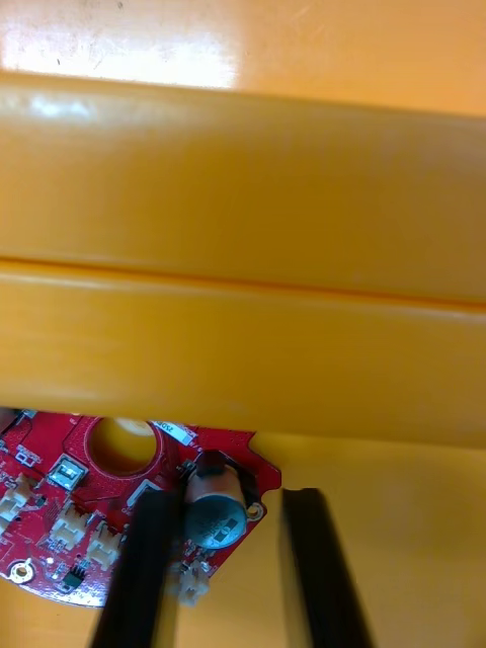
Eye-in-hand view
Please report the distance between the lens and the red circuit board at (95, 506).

111 millimeters

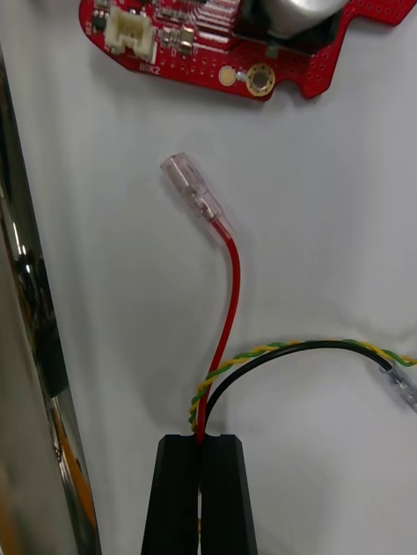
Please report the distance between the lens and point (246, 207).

85 millimeters

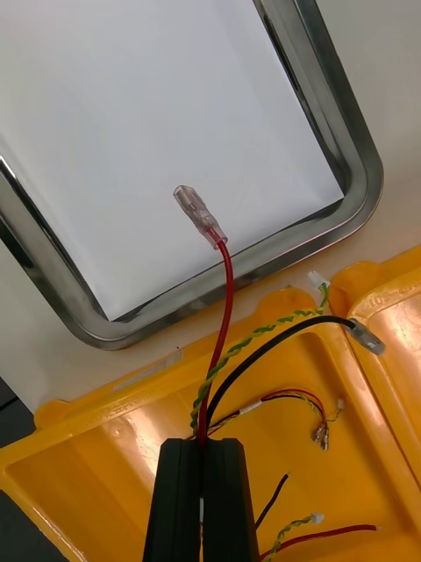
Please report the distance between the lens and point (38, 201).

273 millimeters

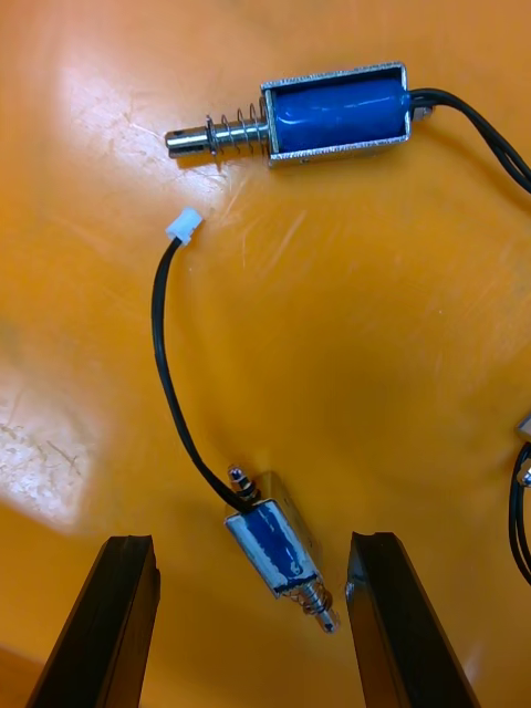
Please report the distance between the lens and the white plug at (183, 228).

107 millimeters

